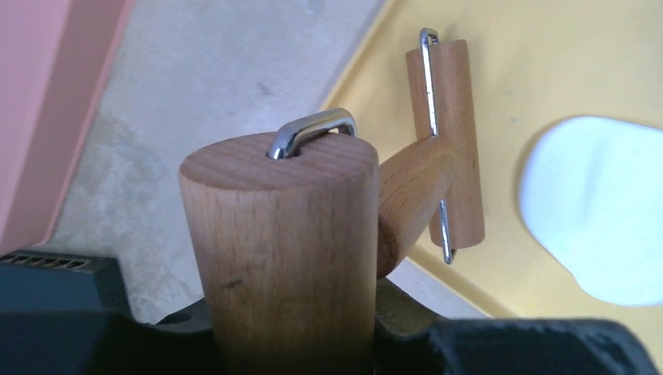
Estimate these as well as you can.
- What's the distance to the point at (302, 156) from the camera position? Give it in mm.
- 66 millimetres.
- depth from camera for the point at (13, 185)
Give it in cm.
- 23.5 centimetres.
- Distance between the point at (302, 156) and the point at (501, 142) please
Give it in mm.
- 161 millimetres.
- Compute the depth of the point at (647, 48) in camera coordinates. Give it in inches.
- 6.4 inches.
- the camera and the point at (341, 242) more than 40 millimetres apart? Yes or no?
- Yes.
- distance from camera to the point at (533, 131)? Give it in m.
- 0.184 metres.
